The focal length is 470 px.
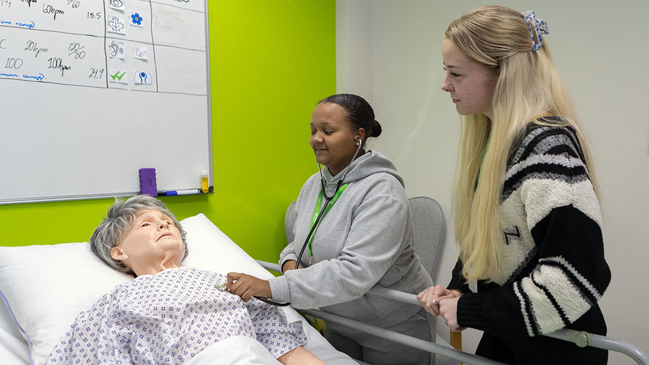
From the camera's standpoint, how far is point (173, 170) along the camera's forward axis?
217 cm

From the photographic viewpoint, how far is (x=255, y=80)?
2473 mm

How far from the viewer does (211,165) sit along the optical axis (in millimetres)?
2295

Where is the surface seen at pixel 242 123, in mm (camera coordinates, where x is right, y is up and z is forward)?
(-426, 304, 2416)

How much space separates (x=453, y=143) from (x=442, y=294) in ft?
4.95

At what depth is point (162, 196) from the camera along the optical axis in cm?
214

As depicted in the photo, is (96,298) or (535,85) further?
(96,298)

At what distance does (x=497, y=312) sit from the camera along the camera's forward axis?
1.00 meters

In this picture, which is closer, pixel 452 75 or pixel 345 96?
pixel 452 75

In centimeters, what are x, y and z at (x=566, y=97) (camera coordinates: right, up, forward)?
(55, 19, 106)

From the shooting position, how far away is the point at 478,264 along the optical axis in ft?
3.57

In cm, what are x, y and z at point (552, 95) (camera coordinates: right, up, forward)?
(51, 19, 104)

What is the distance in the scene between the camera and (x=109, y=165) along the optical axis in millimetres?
1975

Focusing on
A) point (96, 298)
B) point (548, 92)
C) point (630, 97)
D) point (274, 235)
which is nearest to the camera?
point (548, 92)

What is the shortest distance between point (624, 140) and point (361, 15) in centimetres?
167

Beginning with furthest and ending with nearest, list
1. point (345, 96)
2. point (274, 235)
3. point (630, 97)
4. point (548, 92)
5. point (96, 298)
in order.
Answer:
point (274, 235) > point (630, 97) > point (345, 96) > point (96, 298) > point (548, 92)

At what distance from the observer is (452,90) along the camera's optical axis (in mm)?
1146

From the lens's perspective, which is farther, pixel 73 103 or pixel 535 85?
pixel 73 103

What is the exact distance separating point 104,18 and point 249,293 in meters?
1.36

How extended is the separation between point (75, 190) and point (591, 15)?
2.33 metres

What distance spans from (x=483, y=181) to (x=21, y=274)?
1340mm

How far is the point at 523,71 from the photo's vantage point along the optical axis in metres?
1.03

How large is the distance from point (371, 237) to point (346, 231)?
0.44 feet
